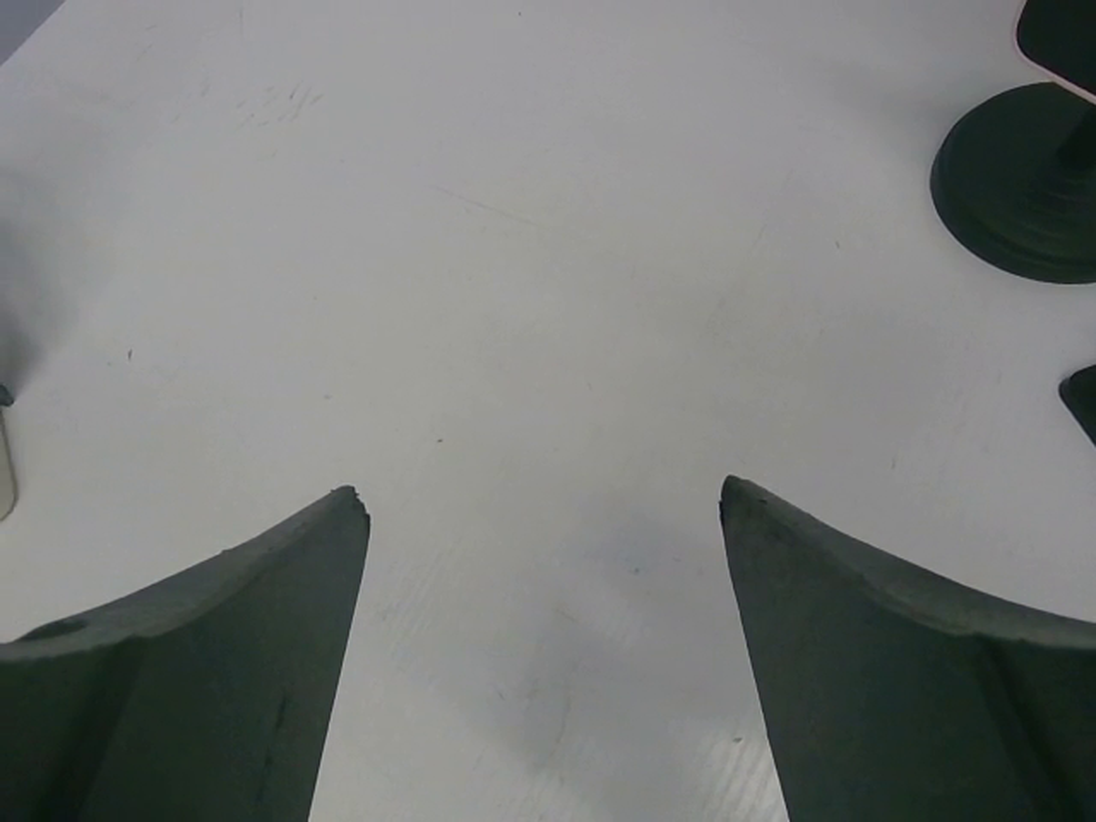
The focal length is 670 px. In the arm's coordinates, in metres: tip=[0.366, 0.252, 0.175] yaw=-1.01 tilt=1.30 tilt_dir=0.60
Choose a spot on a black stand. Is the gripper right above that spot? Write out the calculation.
Black stand: pixel (1014, 170)
Going straight down, the gripper lands at: (609, 604)
Gap right in the picture ≈ 0.210 m
Gap up in the picture ≈ 0.199 m
Picture right, in the arm's axes = (cos(yaw), sin(yaw)) = (cos(-1.01), sin(-1.01)) = (0.532, -0.847)
Picture up, in the arm's axes = (-sin(yaw), cos(yaw)) = (0.847, 0.532)
Move = gap right * picture right + gap up * picture up = 0.210 * (0.532, -0.847) + 0.199 * (0.847, 0.532) = (0.280, -0.072) m
New position = tip + move = (0.366, 0.252) + (0.280, -0.072) = (0.646, 0.180) m
Length of the move = sqrt(0.280^2 + (-0.072)^2) = 0.289 m
Lined up (within 0.02 m)? 0.289 >= 0.02, so no
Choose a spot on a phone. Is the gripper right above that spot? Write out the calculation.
Phone: pixel (1055, 29)
Going straight down, the gripper lands at: (609, 604)
Gap right in the picture ≈ 0.182 m
Gap up in the picture ≈ 0.186 m
Picture right, in the arm's axes = (cos(yaw), sin(yaw)) = (cos(-1.01), sin(-1.01)) = (0.532, -0.847)
Picture up, in the arm's axes = (-sin(yaw), cos(yaw)) = (0.847, 0.532)
Move = gap right * picture right + gap up * picture up = 0.182 * (0.532, -0.847) + 0.186 * (0.847, 0.532) = (0.254, -0.055) m
New position = tip + move = (0.366, 0.252) + (0.254, -0.055) = (0.620, 0.197) m
Length of the move = sqrt(0.254^2 + (-0.055)^2) = 0.260 m
Lined up (within 0.02 m)? 0.260 >= 0.02, so no
